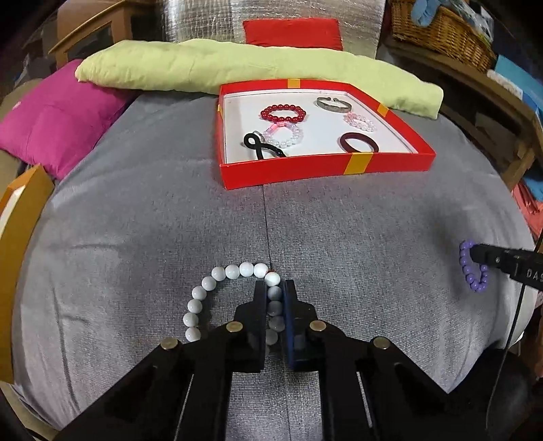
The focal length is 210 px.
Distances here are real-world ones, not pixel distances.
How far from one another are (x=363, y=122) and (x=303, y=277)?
0.265 metres

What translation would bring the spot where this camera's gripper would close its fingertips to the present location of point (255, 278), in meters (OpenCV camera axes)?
(-0.011, -0.004, 0.006)

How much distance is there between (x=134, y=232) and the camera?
155 mm

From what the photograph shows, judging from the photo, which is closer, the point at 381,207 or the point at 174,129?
the point at 381,207

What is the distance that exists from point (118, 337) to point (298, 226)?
163 mm

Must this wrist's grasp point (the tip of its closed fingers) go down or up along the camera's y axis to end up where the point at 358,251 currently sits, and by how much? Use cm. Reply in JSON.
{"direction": "up", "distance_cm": 2.0}

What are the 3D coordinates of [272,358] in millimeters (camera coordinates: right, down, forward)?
(1, 76, 109)

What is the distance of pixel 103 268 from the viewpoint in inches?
5.26

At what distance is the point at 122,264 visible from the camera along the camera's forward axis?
0.449 feet

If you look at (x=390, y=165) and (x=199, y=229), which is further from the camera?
(x=390, y=165)

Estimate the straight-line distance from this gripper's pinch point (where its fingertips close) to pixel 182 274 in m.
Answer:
0.063

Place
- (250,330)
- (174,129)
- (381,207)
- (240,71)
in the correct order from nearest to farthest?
(250,330) → (381,207) → (174,129) → (240,71)

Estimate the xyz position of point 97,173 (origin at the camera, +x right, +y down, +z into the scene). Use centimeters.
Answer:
(-24.0, -8.1, 20.4)

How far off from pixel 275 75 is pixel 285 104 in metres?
0.107

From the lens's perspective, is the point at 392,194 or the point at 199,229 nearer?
the point at 199,229

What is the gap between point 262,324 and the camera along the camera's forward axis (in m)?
0.084

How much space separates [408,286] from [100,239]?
271 mm

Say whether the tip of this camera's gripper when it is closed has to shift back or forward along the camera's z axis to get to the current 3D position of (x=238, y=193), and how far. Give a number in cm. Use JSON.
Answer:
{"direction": "forward", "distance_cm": 5.2}

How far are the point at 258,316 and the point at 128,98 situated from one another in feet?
1.693

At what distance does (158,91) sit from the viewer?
12.49 inches

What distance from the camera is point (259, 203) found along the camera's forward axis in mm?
175

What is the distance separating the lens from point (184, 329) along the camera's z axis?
4.52 inches

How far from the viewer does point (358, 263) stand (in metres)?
0.143

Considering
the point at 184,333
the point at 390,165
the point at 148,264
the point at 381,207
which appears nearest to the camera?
the point at 184,333

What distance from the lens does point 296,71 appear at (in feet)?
1.020

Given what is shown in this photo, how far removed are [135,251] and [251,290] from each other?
0.101 m

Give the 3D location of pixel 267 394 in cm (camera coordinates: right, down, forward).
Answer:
(-0.2, 9.6, 9.7)
